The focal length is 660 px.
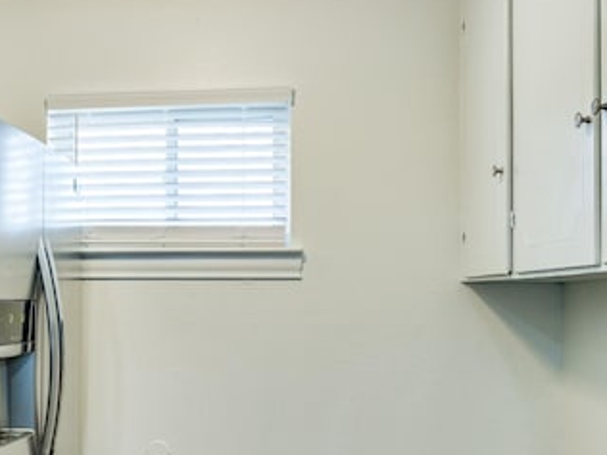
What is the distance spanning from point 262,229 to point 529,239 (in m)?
0.97

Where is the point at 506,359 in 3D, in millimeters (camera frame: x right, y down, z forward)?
(686, 465, 2380)

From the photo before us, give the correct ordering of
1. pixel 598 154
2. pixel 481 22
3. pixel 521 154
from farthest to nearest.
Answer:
pixel 481 22 → pixel 521 154 → pixel 598 154

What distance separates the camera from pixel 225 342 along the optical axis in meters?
2.35

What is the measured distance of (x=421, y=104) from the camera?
247 cm

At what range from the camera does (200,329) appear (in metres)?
2.36

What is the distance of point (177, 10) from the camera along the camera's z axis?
2465 mm

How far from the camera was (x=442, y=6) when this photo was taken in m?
2.49

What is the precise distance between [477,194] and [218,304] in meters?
0.94

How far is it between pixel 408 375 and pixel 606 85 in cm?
130

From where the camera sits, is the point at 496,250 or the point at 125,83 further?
the point at 125,83

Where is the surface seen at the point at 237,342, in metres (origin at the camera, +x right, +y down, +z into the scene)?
(-0.24, 0.42, 2.36)

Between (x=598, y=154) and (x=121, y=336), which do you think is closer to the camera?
(x=598, y=154)

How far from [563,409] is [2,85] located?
2.32 metres

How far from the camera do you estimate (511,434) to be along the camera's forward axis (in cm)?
236

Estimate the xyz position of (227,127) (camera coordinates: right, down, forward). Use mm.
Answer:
(-286, -363, 2443)

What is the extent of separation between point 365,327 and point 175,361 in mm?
698

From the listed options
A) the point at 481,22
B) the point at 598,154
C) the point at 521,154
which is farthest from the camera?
the point at 481,22

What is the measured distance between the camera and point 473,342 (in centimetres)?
239

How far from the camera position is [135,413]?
7.59 feet

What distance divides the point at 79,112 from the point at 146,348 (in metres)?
0.92

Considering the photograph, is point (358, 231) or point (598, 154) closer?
point (598, 154)

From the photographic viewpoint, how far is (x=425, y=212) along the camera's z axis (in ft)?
8.00
